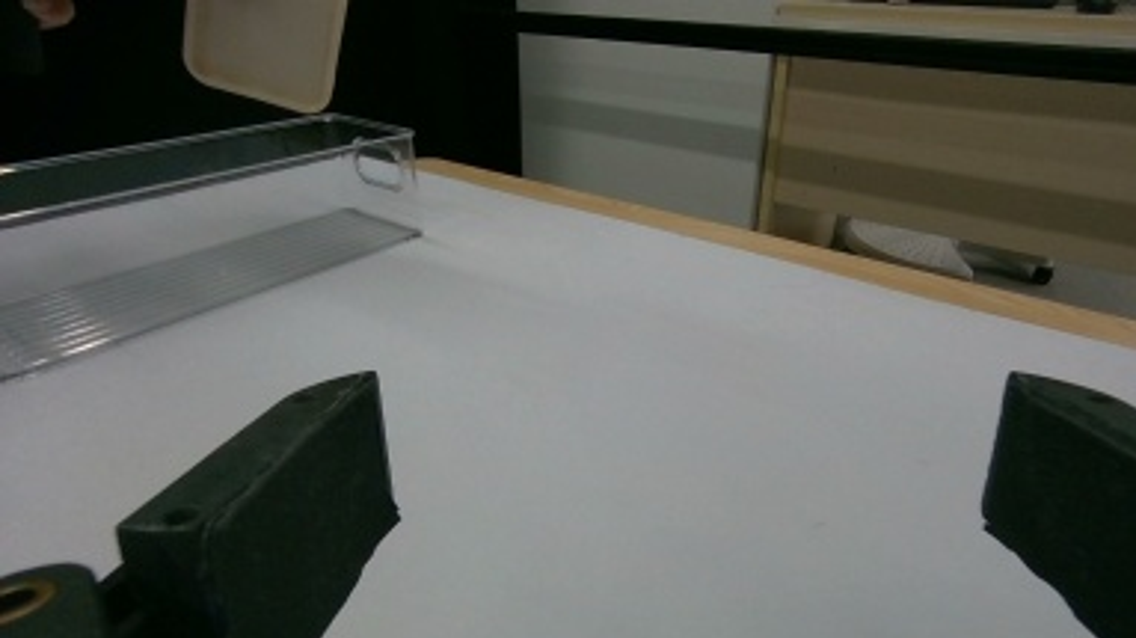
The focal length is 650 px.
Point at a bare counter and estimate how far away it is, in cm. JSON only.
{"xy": [665, 446], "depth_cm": 26.9}
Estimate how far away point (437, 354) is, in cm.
33.0
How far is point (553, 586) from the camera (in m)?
0.208
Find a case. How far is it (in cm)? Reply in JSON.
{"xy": [262, 51], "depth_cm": 37.7}
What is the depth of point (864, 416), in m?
0.289
